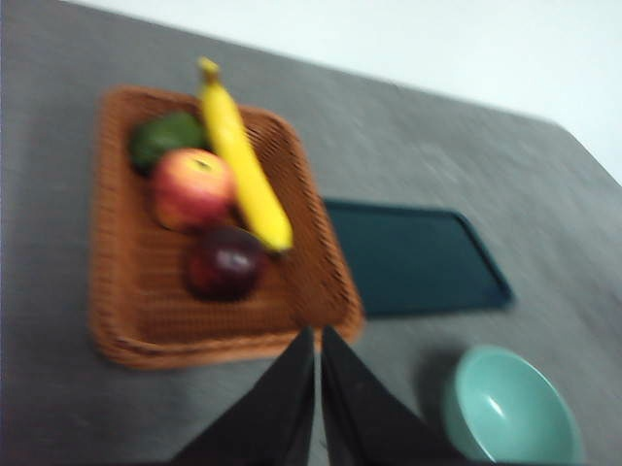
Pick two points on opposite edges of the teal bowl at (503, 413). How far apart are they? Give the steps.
True size: about 11.5 cm
Edge pixels: (443, 403), (567, 405)
Size in pixels = sqrt((567 - 443)^2 + (405 - 403)^2) = 124 px
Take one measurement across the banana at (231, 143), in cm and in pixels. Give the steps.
True size: about 18.0 cm
Edge pixels: (202, 79), (281, 251)
Size in pixels = sqrt((281 - 202)^2 + (251 - 79)^2) = 189 px
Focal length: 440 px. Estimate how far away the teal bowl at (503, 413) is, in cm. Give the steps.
Distance = focal length * true size / size in pixels = 440 * 11.5 / 124 = 40.8 cm
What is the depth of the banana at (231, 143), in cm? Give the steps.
Distance = focal length * true size / size in pixels = 440 * 18.0 / 189 = 41.9 cm
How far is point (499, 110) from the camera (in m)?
1.01
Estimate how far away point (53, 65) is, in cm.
49.3
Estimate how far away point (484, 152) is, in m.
0.82
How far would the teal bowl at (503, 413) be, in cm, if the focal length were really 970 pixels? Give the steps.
Distance = focal length * true size / size in pixels = 970 * 11.5 / 124 = 90.0 cm
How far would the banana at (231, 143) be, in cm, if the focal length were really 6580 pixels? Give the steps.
Distance = focal length * true size / size in pixels = 6580 * 18.0 / 189 = 626.7 cm
